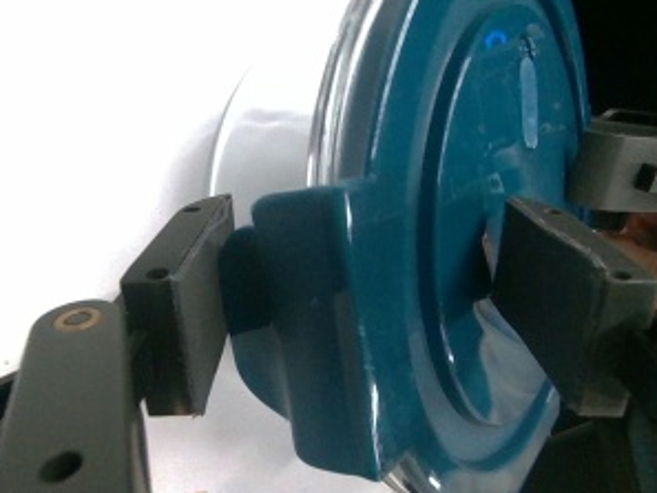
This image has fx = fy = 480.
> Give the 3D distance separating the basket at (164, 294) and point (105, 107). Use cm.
I can't see the basket here.
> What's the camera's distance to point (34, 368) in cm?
~6.2cm.
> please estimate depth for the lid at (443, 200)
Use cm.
~9.3cm.
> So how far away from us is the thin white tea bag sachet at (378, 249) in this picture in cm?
I don't see any thin white tea bag sachet in this image.
